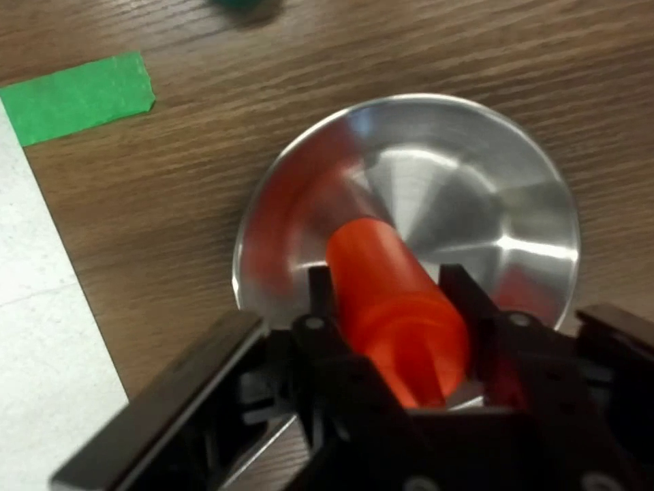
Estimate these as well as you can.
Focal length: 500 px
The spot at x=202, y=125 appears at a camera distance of 0.205 m.
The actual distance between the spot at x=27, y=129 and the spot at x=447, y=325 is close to 0.183 m.
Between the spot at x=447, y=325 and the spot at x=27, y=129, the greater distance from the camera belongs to the spot at x=27, y=129.
